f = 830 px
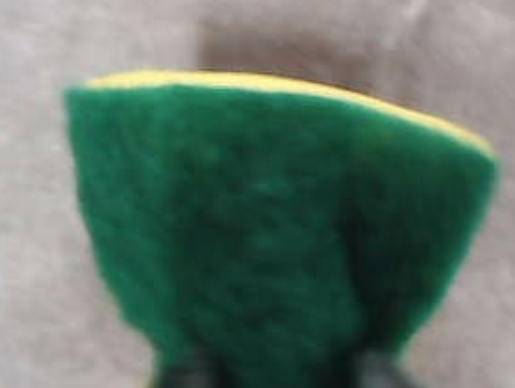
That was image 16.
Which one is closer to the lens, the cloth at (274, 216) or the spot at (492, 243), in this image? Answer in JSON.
{"value": "cloth at (274, 216)"}

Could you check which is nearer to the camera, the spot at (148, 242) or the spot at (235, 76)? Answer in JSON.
{"value": "spot at (148, 242)"}

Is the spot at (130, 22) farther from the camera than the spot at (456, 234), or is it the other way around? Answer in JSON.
{"value": "spot at (130, 22)"}

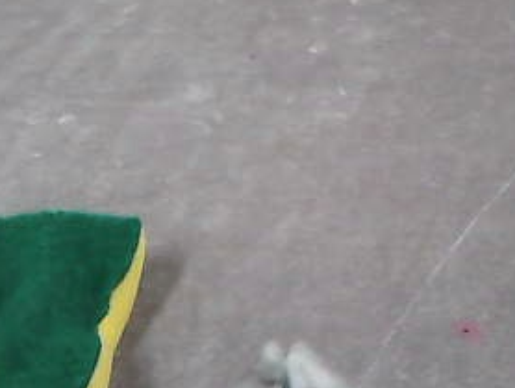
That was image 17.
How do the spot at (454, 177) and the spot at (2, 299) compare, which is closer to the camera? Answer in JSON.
{"value": "spot at (2, 299)"}

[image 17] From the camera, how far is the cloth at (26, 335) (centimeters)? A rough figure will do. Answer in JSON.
{"value_cm": 28}

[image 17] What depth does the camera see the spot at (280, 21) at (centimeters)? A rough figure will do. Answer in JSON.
{"value_cm": 57}

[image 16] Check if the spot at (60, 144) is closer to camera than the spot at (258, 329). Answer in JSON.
{"value": false}

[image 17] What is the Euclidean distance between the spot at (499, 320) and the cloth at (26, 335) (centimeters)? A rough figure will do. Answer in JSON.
{"value_cm": 17}

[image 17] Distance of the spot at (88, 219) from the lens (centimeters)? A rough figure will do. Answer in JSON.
{"value_cm": 33}

